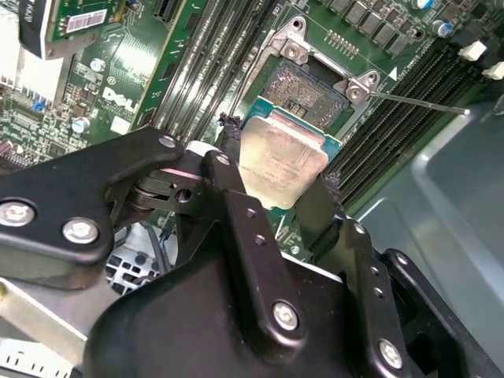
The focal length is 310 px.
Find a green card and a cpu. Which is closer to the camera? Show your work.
Green card: at (69, 25), depth ~ 12.5 cm
Cpu: at (279, 161), depth ~ 14.6 cm
Compare the depths: 12.5 < 14.6
Closer: green card
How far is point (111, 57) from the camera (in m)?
0.190
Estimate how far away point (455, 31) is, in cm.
17.2
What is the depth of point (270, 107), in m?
0.138
